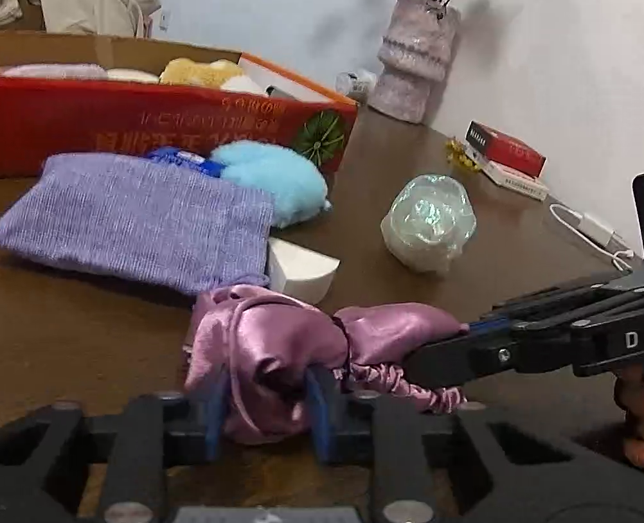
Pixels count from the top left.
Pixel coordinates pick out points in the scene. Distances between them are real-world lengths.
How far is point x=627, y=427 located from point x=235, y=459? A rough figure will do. The distance is about 21 cm.
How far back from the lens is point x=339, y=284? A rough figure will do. Close to 28 cm.
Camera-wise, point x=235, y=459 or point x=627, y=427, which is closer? Should be point x=235, y=459.
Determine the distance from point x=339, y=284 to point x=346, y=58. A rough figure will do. It's about 94 cm.
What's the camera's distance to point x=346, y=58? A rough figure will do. 108 cm, roughly.
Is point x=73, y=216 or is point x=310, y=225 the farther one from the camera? Point x=310, y=225, it's more distant.
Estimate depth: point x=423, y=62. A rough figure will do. Estimated at 81 cm.
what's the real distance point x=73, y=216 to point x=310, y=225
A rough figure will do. Looks like 18 cm.
